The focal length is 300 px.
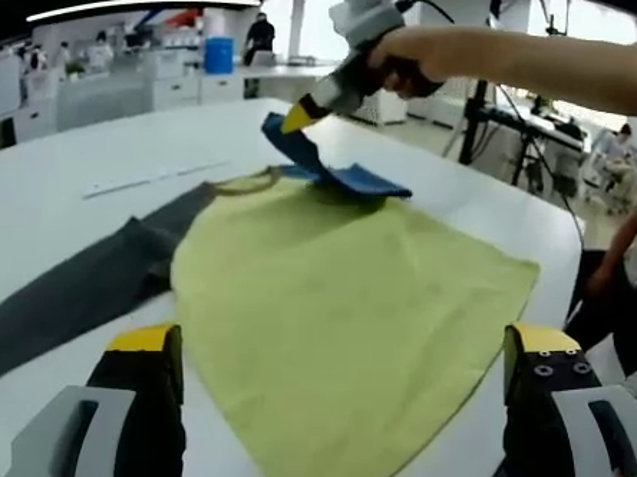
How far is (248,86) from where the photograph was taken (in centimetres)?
339.6

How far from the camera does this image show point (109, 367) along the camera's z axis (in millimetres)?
75

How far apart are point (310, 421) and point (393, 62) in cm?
31.7

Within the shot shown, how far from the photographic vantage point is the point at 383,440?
6.60 inches

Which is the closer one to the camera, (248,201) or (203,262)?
(203,262)

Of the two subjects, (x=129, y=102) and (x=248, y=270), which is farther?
(x=129, y=102)

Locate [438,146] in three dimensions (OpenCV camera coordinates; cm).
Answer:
(157.2, -118.6, 364.8)

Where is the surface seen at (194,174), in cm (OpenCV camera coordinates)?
(-21.8, -10.7, 49.1)

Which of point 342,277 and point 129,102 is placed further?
point 129,102

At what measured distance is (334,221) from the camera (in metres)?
0.391

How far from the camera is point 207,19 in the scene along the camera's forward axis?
4.902 meters

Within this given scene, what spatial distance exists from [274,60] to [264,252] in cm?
395.2

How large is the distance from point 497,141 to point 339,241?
214.9cm

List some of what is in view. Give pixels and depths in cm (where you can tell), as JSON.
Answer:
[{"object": "blue sleeve", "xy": [336, 168]}, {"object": "white round bench", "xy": [13, 201]}, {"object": "brown collar", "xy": [240, 181], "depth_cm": 47.0}, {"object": "dark grey sleeve", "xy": [56, 300]}]

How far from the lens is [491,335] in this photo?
243mm

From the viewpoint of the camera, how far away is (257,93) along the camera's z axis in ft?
11.417

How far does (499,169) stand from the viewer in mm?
2010

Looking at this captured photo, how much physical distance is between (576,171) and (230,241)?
2.277 meters
